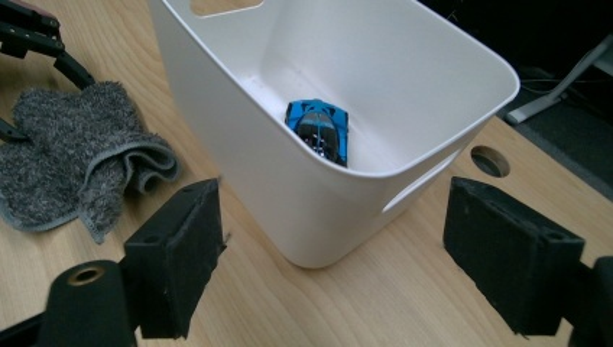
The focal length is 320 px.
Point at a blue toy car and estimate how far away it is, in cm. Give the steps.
Pixel: (318, 120)
Edges: (286, 112), (345, 139)
Apparent size = √((345 - 286)² + (139 - 112)²) = 65 px
Real size ≈ 6.9 cm
Depth = focal length × real size / apparent size = 320 × 6.9 / 65 = 34.0 cm
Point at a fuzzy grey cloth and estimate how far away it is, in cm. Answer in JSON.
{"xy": [90, 155], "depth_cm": 22.5}
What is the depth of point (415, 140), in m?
0.315
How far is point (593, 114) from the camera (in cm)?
169.7
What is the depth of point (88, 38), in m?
0.394
